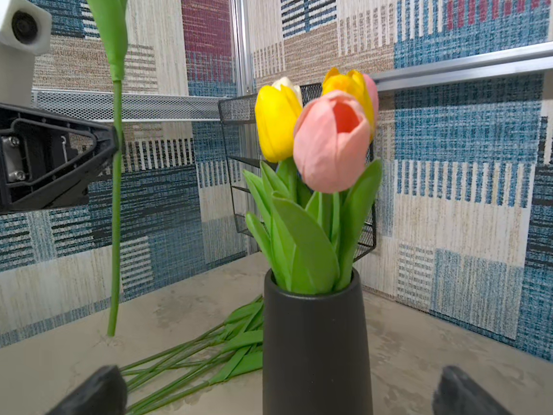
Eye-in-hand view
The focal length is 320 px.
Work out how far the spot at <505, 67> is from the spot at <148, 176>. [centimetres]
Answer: Approximately 69.1 centimetres.
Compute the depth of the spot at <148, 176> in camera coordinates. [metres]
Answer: I'd say 0.756 metres.
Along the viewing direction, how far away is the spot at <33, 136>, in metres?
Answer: The depth is 0.220 metres.
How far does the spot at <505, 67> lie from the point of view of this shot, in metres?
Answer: The camera is 0.409 metres from the spot at <505, 67>.
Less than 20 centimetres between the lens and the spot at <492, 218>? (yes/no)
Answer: No
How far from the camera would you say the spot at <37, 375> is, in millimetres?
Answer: Looks like 484 millimetres.
